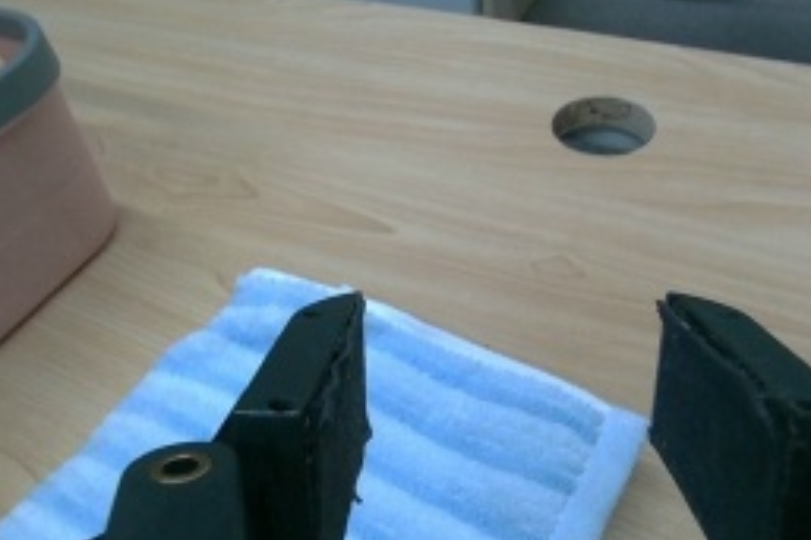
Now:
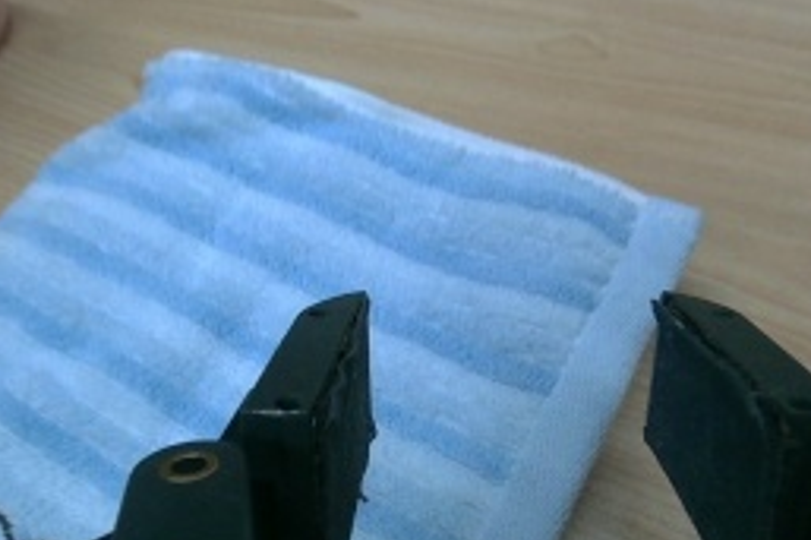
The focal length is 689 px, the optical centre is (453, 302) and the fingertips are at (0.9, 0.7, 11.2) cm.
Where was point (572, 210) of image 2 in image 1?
[558, 417]
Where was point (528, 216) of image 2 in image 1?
[527, 419]
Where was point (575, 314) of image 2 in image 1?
[559, 496]
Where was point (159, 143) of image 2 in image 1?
[251, 346]
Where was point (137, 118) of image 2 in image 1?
[231, 322]
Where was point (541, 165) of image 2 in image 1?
[536, 379]
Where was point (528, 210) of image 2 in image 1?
[526, 414]
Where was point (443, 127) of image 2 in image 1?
[464, 344]
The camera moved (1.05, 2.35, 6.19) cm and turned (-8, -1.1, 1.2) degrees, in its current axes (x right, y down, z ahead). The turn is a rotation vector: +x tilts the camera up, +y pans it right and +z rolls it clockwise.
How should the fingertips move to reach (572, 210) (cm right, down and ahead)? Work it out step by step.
Match in image 1: (558, 417)
Lens distortion: small
Without the rotation = (558, 417) rotated by (8, 1.1, -1.2) degrees = (571, 318)
Disparity in y = 318 - 210 = 108 px
Pixels from centre = 318 - 302 = 16 px
Depth = (focal length · move down - pixels from centre · move ahead) / disparity = (689 · 2.35 - 16 · 6.19) / 108 = (1619.15 - 99.04) / 108 = 1520.11 / 108 = 14.1 cm
Right of the camera = (x - centre x) · depth / focal length = (572 - 453) · 14.1 / 689 = 2.4 cm
Down from the camera = (y - centre y) · depth / focal length = (210 - 302) · 14.1 / 689 = -1.9 cm
Offset = (right, down, depth) - fingertips = (2.4, -1.9, 14.1) - (0.9, 0.7, 11.2) = (1.5, -2.6, 2.9) cm
Between the fingers? no
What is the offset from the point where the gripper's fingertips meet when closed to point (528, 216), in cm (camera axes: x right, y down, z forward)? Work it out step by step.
Match in image 1: (527, 419)
Lens distortion: small
Without the rotation = (527, 419) rotated by (8, 1.1, -1.2) degrees = (541, 320)
Disparity in y = 320 - 216 = 104 px
Pixels from centre = 320 - 302 = 18 px
Depth = (focal length · move down - pixels from centre · move ahead) / disparity = (689 · 2.35 - 18 · 6.19) / 104 = (1619.15 - 111.42) / 104 = 1507.73 / 104 = 14.5 cm
Right of the camera = (x - centre x) · depth / focal length = (528 - 453) · 14.5 / 689 = 1.6 cm
Down from the camera = (y - centre y) · depth / focal length = (216 - 302) · 14.5 / 689 = -1.8 cm
Offset = (right, down, depth) - fingertips = (1.6, -1.8, 14.5) - (0.9, 0.7, 11.2) = (0.7, -2.5, 3.3) cm
Between the fingers? no
